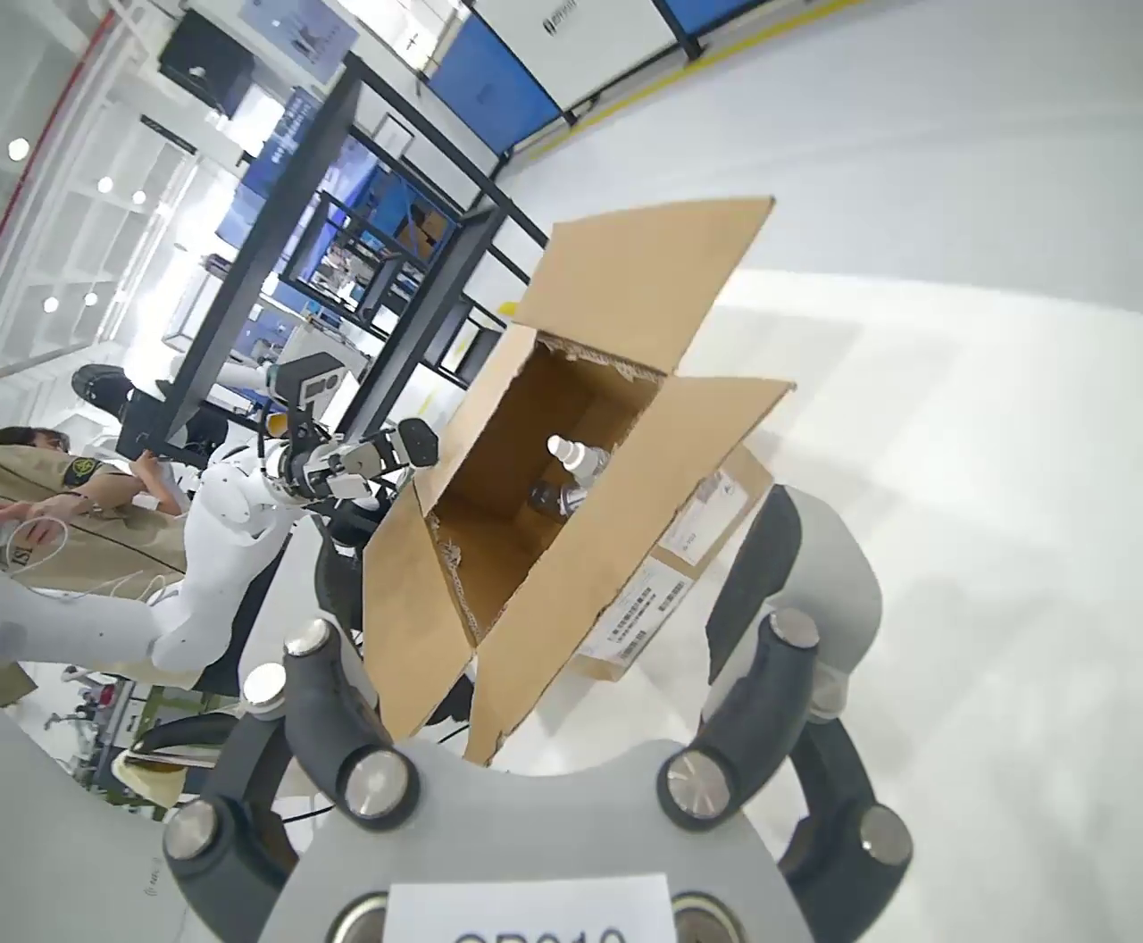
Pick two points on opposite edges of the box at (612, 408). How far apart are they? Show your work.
Physical size ≈ 39.5 cm
Edges: (443, 697), (735, 200)
Size in pixels = sqrt((735 - 443)^2 + (697 - 200)^2) = 576 px
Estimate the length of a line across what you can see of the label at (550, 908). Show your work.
Physical size ≈ 3.2 cm
Edges: (387, 908), (671, 908)
Size in pixels = 671 - 387 = 284 px
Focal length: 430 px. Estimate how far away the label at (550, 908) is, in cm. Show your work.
Depth = focal length * physical size / size in pixels = 430 * 3.2 / 284 = 4.8 cm
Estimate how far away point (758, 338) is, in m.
0.43
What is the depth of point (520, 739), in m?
0.45
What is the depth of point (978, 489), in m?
0.25
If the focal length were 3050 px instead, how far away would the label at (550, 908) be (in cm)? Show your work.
Depth = focal length * physical size / size in pixels = 3050 * 3.2 / 284 = 34.4 cm
